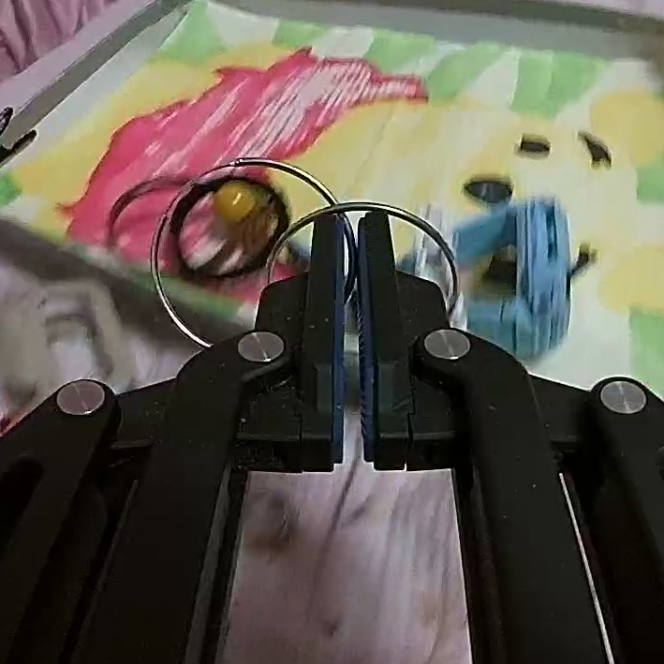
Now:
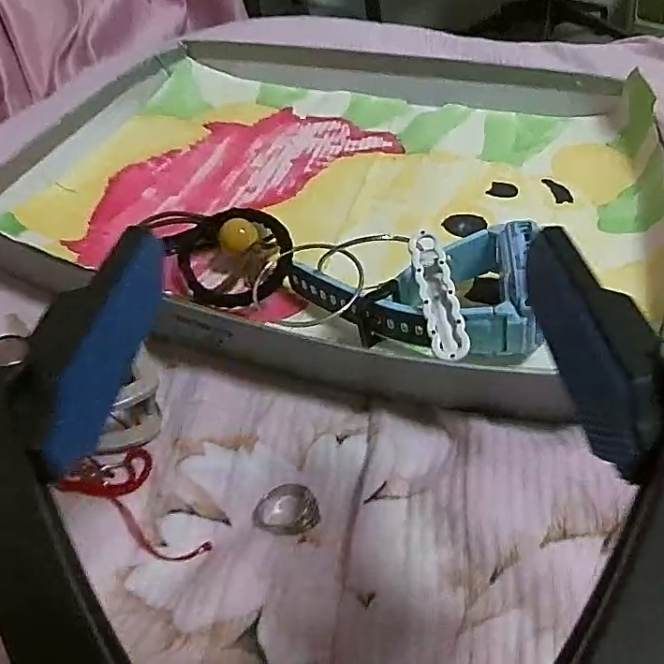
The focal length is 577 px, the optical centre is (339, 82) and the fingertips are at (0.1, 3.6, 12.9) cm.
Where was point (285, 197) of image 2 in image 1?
[294, 152]
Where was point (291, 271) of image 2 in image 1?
[288, 246]
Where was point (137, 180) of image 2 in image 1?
[141, 134]
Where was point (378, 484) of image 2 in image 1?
[362, 499]
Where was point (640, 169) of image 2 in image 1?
out of view
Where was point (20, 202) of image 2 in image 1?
[19, 164]
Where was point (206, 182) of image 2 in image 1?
[213, 135]
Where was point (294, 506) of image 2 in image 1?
[269, 518]
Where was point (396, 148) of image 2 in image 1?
[419, 94]
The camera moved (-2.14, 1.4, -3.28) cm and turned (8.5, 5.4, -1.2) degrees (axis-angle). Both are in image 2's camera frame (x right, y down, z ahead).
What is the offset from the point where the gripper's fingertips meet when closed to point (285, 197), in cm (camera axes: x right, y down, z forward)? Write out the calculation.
Same point in image 1: (294, 152)
Lens distortion: small
Without the rotation = (294, 152) rotated by (-8.5, -5.4, 1.2) degrees = (234, 241)
Parallax in x = 234 - 285 = -51 px
Pixels from centre = 234 - 339 = -105 px
Depth = (focal length × move right - pixels from centre × move ahead) / parallax = (577 × (-2.14) - (-105) × (-3.28)) / (-51) = (-1234.78 - 344.4) / (-51) = -1579.18 / (-51) = 31.0 cm
Right of the camera = (x - centre x) × depth / focal length = (285 - 339) × 31.0 / 577 = -2.9 cm
Down from the camera = (y - centre y) × depth / focal length = (197 - 82) × 31.0 / 577 = 6.2 cm
Offset = (right, down, depth) - fingertips = (-2.9, 6.2, 31.0) - (0.1, 3.6, 12.9) = (-3.0, 2.6, 18.1) cm
Between the fingers? no
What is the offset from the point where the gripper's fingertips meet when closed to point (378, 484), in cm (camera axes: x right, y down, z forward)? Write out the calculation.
Same point in image 1: (362, 499)
Lens distortion: too large to triangulate
Depth by eye ≈ 15.2 cm
Right of the camera ≈ 1.3 cm
Down from the camera ≈ 12.9 cm
Offset = (right, down, depth) - fingertips = (1.3, 12.9, 15.2) - (0.1, 3.6, 12.9) = (1.2, 9.3, 2.3) cm
Between the fingers? no
